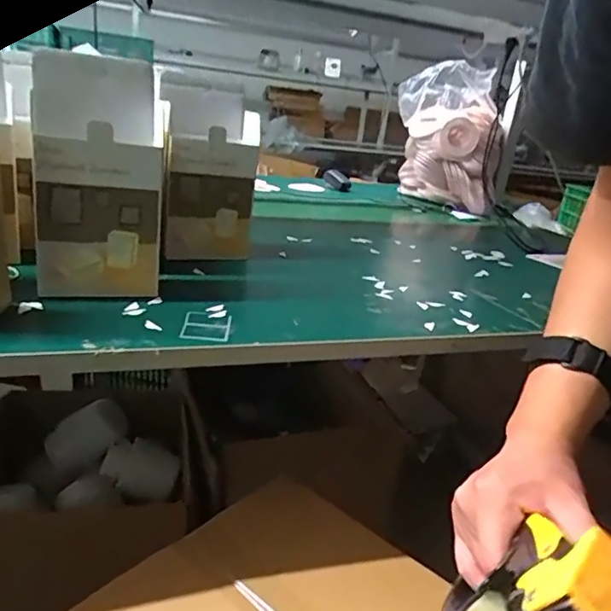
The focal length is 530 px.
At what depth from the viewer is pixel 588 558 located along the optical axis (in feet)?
0.770

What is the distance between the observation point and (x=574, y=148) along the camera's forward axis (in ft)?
1.159

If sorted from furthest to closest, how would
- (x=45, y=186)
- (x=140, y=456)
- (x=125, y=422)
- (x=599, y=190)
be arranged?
(x=125, y=422)
(x=140, y=456)
(x=45, y=186)
(x=599, y=190)

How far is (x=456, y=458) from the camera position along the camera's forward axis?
141.6 cm

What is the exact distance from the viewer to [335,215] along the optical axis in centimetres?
135.2

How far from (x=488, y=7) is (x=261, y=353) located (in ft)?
2.628

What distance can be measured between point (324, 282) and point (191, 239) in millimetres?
221

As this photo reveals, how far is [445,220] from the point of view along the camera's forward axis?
1.398 meters

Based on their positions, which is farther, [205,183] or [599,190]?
[205,183]

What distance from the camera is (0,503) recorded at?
2.737ft

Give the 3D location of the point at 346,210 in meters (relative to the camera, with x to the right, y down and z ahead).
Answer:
(0.104, -0.245, 1.366)

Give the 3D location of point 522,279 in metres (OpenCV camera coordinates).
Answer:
(0.491, -0.059, 1.200)

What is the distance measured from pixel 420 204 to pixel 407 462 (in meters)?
0.674

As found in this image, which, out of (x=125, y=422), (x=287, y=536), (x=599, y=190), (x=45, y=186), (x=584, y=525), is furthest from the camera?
(x=125, y=422)

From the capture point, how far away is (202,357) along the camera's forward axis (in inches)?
18.85

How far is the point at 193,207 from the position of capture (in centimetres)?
68.3

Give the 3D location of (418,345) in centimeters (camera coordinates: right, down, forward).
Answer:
(11.9, 4.2, 55.7)

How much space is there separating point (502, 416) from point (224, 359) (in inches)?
47.55

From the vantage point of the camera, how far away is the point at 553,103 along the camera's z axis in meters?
0.369

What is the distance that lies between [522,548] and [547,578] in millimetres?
64

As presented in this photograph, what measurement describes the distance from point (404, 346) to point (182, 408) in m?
0.759

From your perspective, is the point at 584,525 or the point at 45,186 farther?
the point at 45,186

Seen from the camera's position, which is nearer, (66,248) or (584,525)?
(584,525)
